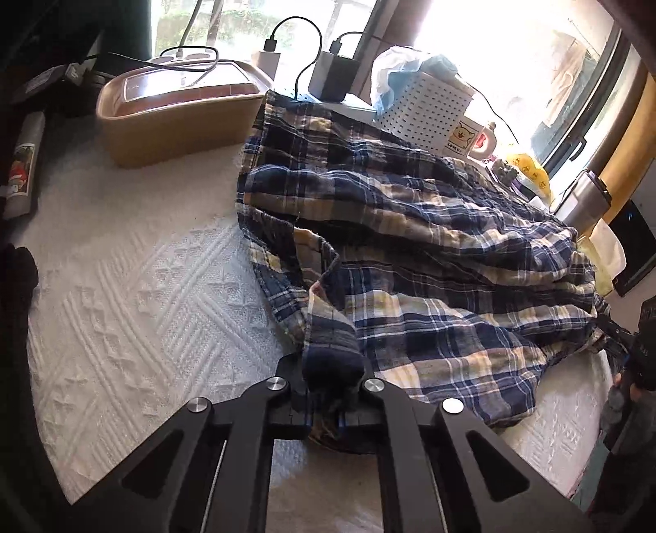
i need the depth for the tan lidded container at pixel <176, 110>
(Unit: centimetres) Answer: Somewhere near 13.3 cm.
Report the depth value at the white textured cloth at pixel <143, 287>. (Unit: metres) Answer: Maybe 0.114 m.
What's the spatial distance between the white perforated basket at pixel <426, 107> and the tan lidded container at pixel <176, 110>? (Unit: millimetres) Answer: roughly 276 mm
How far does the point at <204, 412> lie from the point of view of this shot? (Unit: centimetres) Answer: 6.2 cm or so.
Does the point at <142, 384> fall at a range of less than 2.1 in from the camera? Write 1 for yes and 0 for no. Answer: 0
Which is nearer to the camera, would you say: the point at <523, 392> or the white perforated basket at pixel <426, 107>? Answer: It looks like the point at <523, 392> is nearer.
